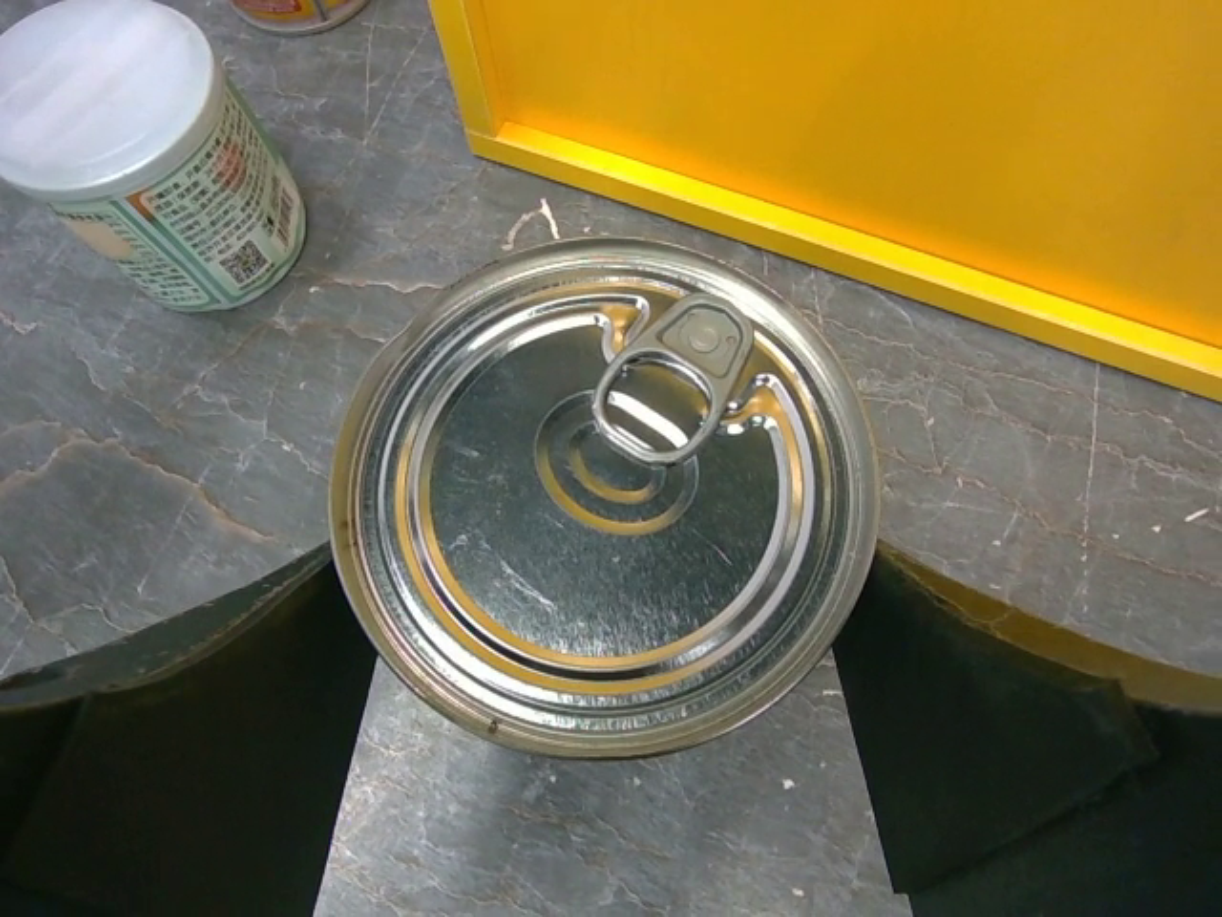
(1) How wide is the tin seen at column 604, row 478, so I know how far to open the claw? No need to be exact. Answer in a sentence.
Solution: A grasp on the tin seen at column 604, row 478 requires a jaw opening of about 8 centimetres.
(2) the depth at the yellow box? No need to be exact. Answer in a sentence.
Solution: In camera coordinates, the yellow box has a depth of 20 centimetres.
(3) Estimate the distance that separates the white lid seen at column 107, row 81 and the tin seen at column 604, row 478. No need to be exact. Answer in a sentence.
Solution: The Euclidean distance from the white lid seen at column 107, row 81 to the tin seen at column 604, row 478 measures 19 centimetres.
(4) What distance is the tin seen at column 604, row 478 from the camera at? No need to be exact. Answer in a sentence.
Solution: Looking through the camera, the tin seen at column 604, row 478 is about 11 centimetres away.
